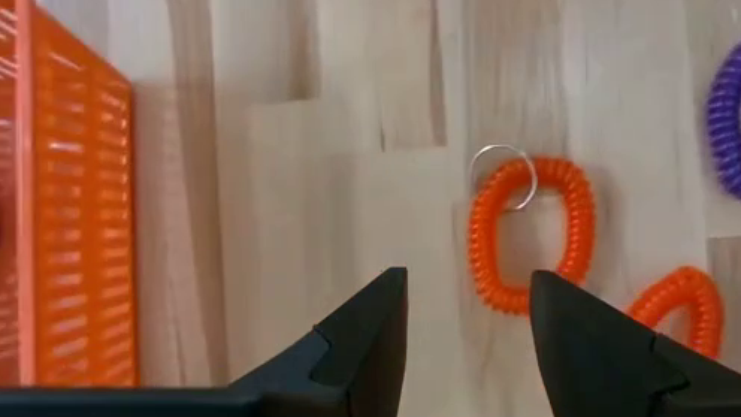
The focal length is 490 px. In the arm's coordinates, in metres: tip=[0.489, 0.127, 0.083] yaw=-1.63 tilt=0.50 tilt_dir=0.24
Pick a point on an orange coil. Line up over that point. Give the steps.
Orange coil: at (531, 233)
Going straight down, the gripper lands at: (491, 287)
Offset right in the picture ≈ 0.014 m
Offset up in the picture ≈ 0.019 m
Picture right, in the arm's axes = (cos(yaw), sin(yaw)) = (cos(-1.63), sin(-1.63)) = (-0.059, -0.998)
Picture up, in the arm's axes = (-sin(yaw), cos(yaw)) = (0.998, -0.059)
Move = offset right × picture right + offset up × picture up = 0.014 × (-0.059, -0.998) + 0.019 × (0.998, -0.059) = (0.018, -0.015) m
Target = tip + move = (0.489, 0.127) + (0.018, -0.015) = (0.507, 0.112) m
Length of the move = √(0.018² + (-0.015)²) = 0.023 m
Lined up already (within 0.02 m)? 0.023 ≥ 0.02, so no
